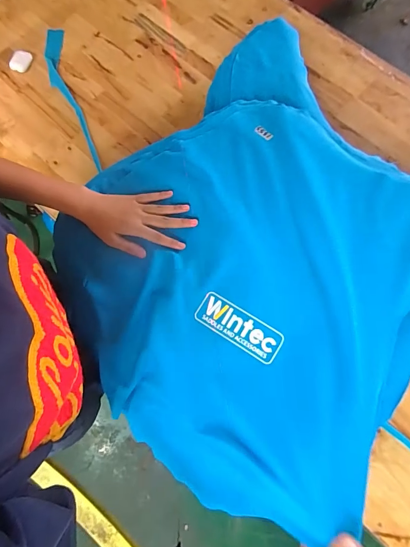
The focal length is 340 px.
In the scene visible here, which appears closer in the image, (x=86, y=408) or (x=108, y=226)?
(x=108, y=226)

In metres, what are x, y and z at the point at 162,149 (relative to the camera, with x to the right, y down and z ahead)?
(-0.083, -0.226, 0.591)

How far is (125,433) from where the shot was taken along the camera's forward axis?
138.7cm

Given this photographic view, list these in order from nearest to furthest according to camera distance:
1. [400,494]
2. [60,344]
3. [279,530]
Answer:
[60,344]
[400,494]
[279,530]

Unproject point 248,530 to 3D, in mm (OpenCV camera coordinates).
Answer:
(129, 897, 1337)

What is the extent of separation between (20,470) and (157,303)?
0.26 m

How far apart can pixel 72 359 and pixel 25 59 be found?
30.80 inches

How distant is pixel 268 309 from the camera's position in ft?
1.77

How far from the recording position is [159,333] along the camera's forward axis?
20.39 inches

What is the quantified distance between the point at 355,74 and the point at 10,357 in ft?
3.05

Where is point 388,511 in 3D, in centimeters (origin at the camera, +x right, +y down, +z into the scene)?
(28.7, 38.1, 64.8)

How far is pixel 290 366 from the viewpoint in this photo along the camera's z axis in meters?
0.52

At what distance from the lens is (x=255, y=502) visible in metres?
0.49

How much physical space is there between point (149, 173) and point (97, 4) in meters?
0.60

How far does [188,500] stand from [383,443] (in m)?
0.98

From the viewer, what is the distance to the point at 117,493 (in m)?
1.35

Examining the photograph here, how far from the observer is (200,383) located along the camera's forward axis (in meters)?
0.51

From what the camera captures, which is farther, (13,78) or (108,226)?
(13,78)

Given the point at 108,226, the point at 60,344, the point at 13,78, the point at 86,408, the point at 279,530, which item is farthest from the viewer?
the point at 279,530

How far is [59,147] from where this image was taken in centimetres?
72.0

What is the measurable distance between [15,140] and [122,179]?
1.150 feet

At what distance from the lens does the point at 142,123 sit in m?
0.74

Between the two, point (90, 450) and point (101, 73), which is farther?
point (90, 450)
